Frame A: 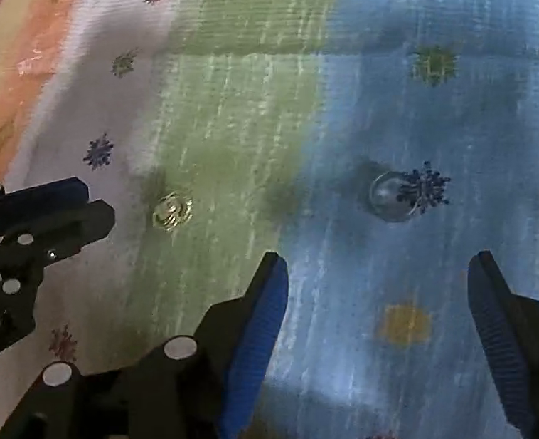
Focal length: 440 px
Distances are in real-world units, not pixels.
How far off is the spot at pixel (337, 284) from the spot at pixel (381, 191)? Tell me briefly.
Close to 0.045 metres.

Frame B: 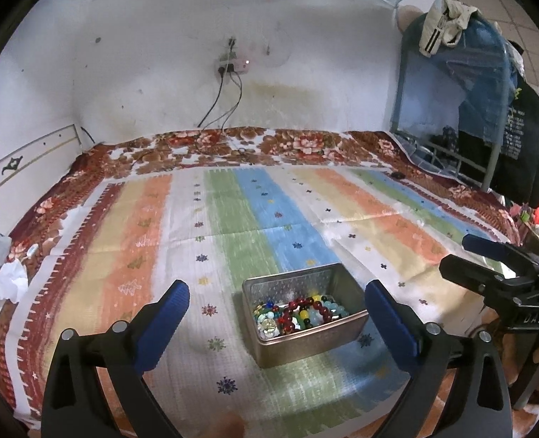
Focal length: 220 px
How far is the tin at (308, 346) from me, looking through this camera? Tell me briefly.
Close to 0.210 metres.

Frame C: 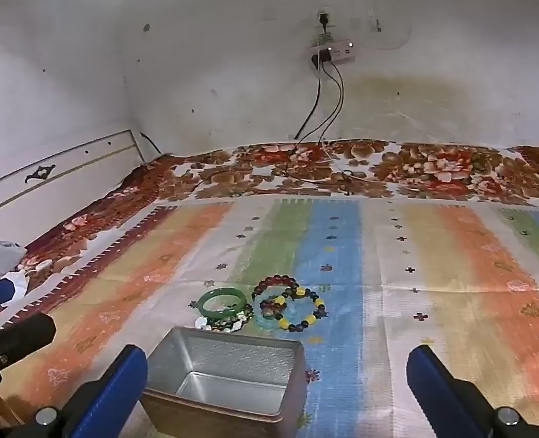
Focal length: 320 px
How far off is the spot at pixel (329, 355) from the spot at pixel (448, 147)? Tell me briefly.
approx 0.987 metres

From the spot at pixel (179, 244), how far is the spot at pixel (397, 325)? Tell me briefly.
Best guess: 0.488 metres.

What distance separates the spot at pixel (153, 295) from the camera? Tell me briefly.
0.499 metres or so.

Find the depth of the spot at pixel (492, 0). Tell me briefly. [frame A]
It's about 0.177 metres away.

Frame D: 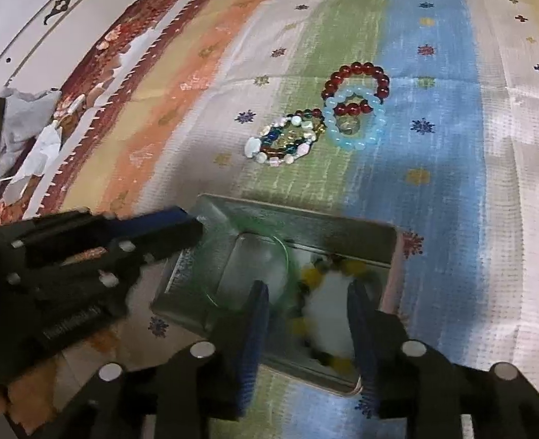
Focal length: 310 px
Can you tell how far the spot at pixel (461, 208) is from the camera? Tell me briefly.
Approximately 0.206 metres.

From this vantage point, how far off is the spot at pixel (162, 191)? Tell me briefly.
It's about 0.331 metres away.

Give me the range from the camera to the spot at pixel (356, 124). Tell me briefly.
Looks like 0.279 metres.

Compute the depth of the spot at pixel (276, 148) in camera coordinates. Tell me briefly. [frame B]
Looks like 1.052 metres.

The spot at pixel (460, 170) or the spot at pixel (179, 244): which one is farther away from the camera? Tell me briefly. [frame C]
The spot at pixel (460, 170) is farther.

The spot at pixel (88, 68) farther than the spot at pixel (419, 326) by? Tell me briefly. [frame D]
It's 0.471 metres deeper.

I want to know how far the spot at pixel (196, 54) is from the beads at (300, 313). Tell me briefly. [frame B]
~1.261 metres

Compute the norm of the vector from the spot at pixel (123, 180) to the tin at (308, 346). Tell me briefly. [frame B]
Around 0.802 metres.

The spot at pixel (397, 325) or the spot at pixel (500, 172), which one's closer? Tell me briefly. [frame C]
The spot at pixel (397, 325) is the nearer one.

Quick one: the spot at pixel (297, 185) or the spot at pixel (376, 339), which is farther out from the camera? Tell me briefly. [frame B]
That's the spot at pixel (297, 185).

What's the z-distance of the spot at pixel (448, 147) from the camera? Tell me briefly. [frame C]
Roughly 1.008 metres from the viewpoint.

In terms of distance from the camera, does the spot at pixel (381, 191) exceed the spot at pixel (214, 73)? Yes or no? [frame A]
No

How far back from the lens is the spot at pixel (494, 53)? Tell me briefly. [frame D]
The spot at pixel (494, 53) sits about 0.248 metres away.

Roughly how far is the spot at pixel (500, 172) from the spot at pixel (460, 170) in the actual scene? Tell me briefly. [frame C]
Just about 0.160 metres.

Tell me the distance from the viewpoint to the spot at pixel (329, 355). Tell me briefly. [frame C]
The depth is 0.338 metres.

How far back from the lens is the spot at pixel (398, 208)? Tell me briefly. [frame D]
It's 0.228 metres away.

